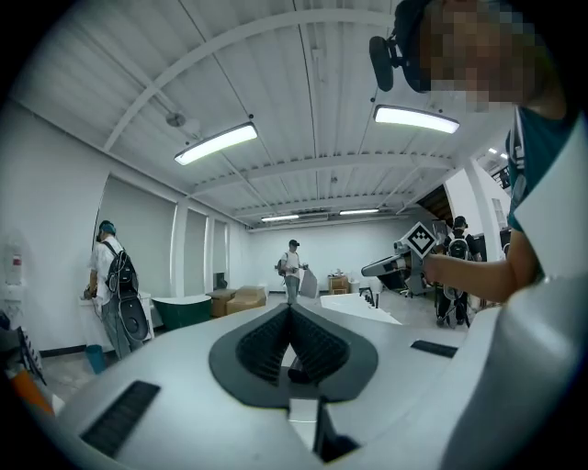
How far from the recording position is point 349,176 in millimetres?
2824

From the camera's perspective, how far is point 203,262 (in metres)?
3.372

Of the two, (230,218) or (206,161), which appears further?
(230,218)

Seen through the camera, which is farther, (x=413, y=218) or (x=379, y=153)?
(x=413, y=218)

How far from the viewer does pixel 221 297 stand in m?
2.734

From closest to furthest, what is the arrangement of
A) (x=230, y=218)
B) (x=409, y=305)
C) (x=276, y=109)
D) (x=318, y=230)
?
(x=276, y=109) → (x=409, y=305) → (x=230, y=218) → (x=318, y=230)

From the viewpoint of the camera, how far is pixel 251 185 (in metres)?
2.596

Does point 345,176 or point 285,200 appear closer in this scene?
point 345,176

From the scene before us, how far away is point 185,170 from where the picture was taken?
6.871 feet

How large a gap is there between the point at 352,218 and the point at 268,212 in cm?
308.4

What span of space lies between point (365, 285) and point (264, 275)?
3901 mm

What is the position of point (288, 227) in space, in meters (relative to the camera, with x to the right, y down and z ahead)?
(-0.151, -0.323, 5.209)

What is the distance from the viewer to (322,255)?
508.9 centimetres

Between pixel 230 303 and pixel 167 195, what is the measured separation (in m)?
2.644

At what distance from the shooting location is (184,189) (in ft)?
7.981

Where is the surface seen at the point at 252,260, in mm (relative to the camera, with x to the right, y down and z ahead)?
(-1637, 990, 5394)

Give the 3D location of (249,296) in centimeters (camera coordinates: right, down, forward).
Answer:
(-98.5, 137.3, 291.8)

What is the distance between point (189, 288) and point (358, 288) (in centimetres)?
505.6

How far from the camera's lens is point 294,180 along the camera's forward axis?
292.5cm

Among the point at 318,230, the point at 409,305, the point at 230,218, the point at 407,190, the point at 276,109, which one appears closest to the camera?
the point at 276,109

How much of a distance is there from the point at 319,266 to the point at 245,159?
13.896 feet

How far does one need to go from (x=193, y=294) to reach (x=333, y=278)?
4101mm

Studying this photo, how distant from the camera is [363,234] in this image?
4978mm
